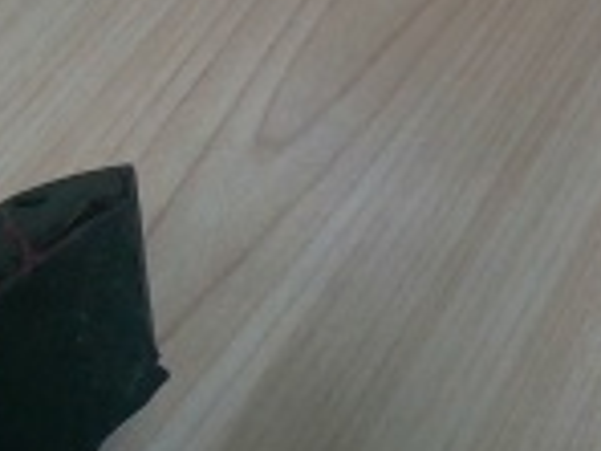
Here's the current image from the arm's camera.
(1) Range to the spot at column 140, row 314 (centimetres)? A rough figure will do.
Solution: 9
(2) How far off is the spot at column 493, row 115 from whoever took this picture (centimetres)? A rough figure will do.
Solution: 13
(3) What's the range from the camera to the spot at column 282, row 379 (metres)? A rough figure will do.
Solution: 0.12
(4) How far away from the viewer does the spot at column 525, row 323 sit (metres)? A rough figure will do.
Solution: 0.11
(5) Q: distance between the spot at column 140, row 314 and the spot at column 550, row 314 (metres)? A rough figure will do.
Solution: 0.05
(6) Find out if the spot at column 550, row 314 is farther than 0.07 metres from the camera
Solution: yes
